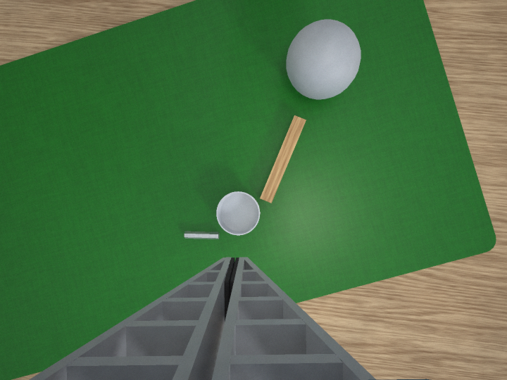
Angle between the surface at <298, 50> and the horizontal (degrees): 48°
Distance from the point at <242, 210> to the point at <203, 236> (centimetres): 5.2 cm
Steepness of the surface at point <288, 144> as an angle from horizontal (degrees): 0°
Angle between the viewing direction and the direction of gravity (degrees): 3°
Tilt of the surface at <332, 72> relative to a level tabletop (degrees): 38°
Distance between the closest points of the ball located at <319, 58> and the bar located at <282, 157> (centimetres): 2.2 cm
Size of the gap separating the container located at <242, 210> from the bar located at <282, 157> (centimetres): 0.5 cm
